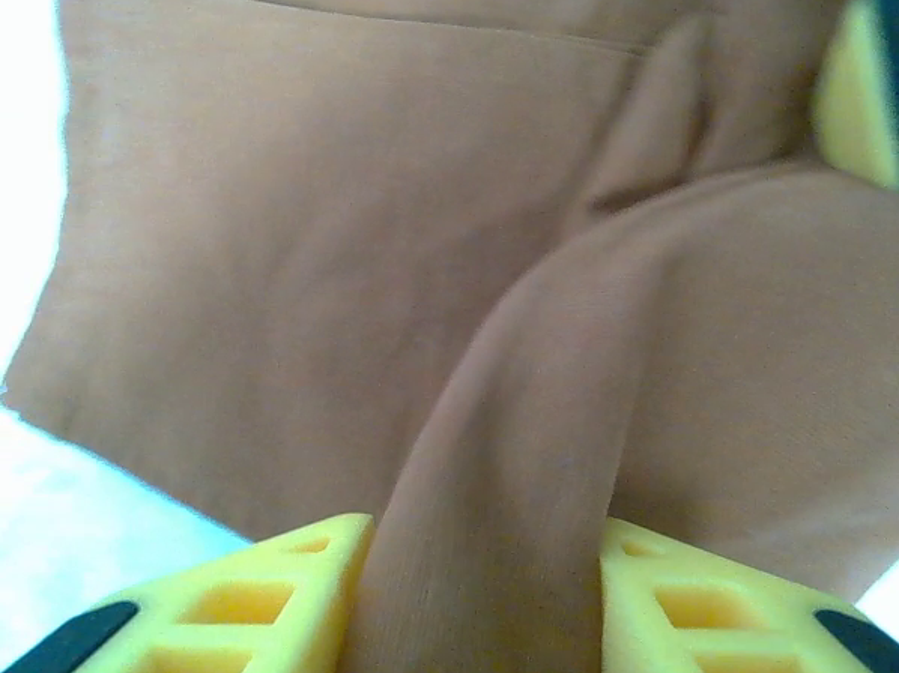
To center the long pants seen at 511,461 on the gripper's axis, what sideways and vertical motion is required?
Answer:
Right by 5 mm, then up by 17 mm.
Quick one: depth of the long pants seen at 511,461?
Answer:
Roughly 86 mm.
